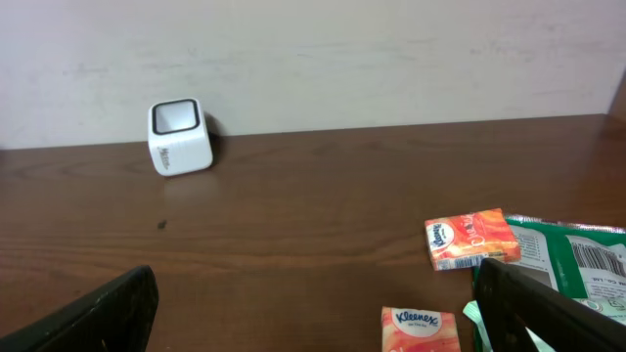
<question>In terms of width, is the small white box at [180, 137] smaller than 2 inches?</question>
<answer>no</answer>
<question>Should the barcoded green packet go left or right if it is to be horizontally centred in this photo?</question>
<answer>left</answer>
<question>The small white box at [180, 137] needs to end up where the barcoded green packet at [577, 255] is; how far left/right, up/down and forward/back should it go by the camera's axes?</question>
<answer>right: 17.5 inches, then down: 5.2 inches, then back: 7.4 inches</answer>
